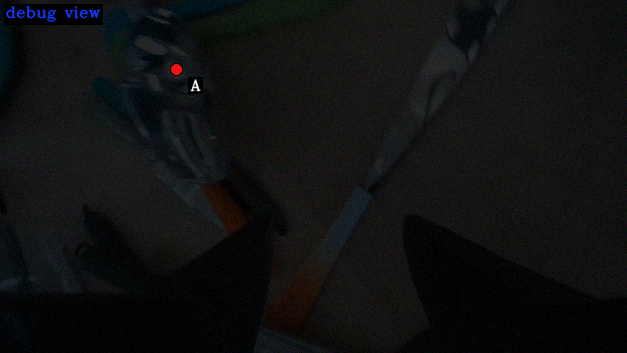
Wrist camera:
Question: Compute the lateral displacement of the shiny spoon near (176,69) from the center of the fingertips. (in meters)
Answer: Left 0.089 m.

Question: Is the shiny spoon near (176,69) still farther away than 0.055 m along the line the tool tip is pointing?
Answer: Yep.

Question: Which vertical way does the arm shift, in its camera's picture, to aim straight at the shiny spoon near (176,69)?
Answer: Up.

